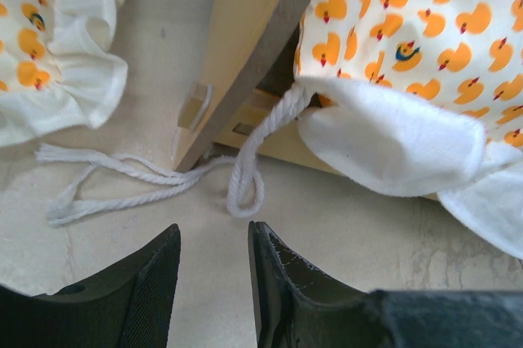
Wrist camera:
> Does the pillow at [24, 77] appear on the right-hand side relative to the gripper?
no
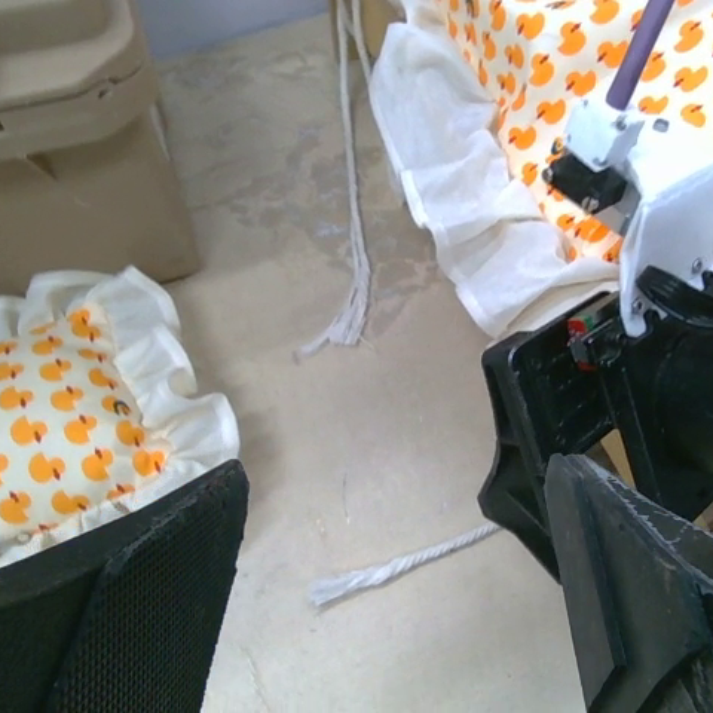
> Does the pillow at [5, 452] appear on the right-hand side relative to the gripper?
no
